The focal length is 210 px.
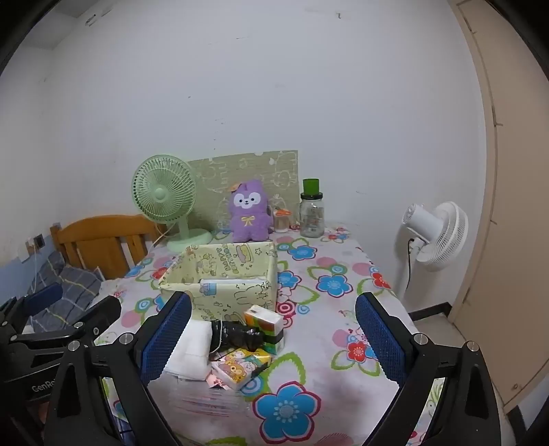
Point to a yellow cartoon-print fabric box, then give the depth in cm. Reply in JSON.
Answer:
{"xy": [223, 294], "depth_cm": 31.6}

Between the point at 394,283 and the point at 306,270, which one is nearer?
the point at 306,270

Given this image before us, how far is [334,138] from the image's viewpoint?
70.3cm

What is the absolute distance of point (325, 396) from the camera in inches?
8.36

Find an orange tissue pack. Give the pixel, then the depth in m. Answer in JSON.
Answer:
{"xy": [264, 319], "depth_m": 0.277}

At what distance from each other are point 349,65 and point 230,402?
1004mm

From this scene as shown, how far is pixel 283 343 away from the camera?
0.974 ft

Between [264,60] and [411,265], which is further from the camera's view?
[411,265]

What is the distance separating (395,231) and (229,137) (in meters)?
0.790

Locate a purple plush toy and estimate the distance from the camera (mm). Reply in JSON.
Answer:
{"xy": [248, 213], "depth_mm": 685}

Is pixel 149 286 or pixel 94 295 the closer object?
pixel 149 286

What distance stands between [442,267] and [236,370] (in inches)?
30.01

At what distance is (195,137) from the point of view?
70.0 cm

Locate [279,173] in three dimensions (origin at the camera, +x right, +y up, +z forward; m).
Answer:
(0.026, 0.225, 0.756)

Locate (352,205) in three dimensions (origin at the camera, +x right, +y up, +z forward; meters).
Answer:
(0.317, 0.118, 0.795)

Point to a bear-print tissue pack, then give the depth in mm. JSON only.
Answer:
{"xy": [240, 369], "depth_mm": 234}

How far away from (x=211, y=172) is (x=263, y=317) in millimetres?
629

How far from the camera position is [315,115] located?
0.672 meters

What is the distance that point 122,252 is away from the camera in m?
0.867

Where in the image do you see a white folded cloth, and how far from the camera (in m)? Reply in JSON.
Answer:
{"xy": [192, 347], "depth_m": 0.247}

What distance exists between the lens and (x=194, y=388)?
8.94 inches

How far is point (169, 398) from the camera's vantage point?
0.208 metres
